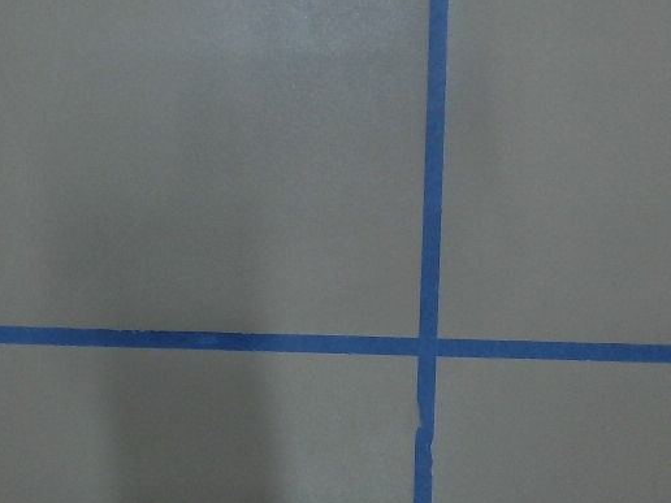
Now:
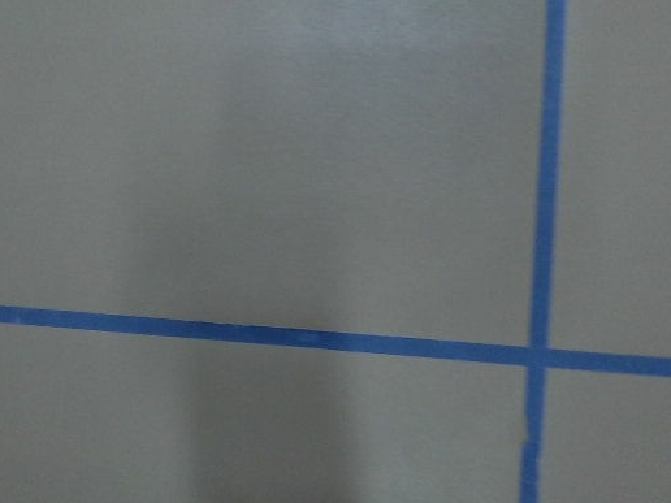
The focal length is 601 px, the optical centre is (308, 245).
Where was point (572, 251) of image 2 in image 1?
[459, 245]
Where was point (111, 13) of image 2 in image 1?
[7, 20]
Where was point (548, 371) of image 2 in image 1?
[437, 359]
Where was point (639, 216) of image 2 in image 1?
[520, 210]
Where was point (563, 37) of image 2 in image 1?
[445, 41]
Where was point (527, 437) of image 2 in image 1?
[421, 424]
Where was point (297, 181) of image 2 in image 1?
[195, 183]
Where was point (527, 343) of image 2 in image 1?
[418, 334]
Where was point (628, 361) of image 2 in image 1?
[514, 349]
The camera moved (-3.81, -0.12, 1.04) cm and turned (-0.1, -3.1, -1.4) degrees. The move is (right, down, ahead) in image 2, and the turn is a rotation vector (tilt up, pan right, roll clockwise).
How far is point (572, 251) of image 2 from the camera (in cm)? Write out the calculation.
In image 1: (459, 245)
Lens distortion: small
Corrected for the turn = (459, 245) rotated by (0.1, 3.1, 1.4) degrees = (494, 248)
Parallax in x = 494 − 572 = -78 px
Pixels from centre = 494 − 308 = 186 px
Depth = (focal length × move right − pixels from centre × move ahead) ÷ parallax = (601 × (-3.81) − 186 × 1.04) ÷ (-78) = (-2289.81 − 193.44) ÷ (-78) = -2483.25 ÷ (-78) = 31.8 cm
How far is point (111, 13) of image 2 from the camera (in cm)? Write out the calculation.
In image 1: (7, 20)
Lens distortion: small
Corrected for the turn = (7, 20) rotated by (0.1, 3.1, 1.4) degrees = (52, 18)
Parallax in x = 52 − 111 = -59 px
Pixels from centre = 52 − 308 = -256 px
Depth = (focal length × move right − pixels from centre × move ahead) ÷ parallax = (601 × (-3.81) − (-256) × 1.04) ÷ (-59) = (-2289.81 − (-266.24)) ÷ (-59) = -2023.57 ÷ (-59) = 34.3 cm
